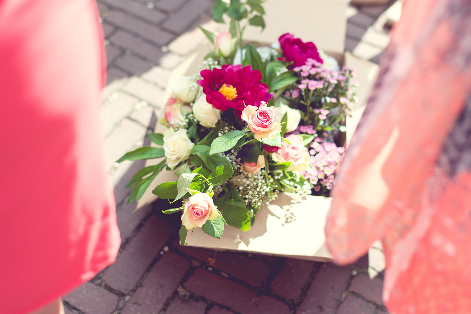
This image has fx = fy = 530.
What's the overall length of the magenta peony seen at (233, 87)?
4.2 inches

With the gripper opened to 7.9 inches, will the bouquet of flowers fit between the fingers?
no

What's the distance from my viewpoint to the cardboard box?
32.7 inches

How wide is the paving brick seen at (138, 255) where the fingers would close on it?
4.4 inches

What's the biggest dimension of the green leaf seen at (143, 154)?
3.1 inches

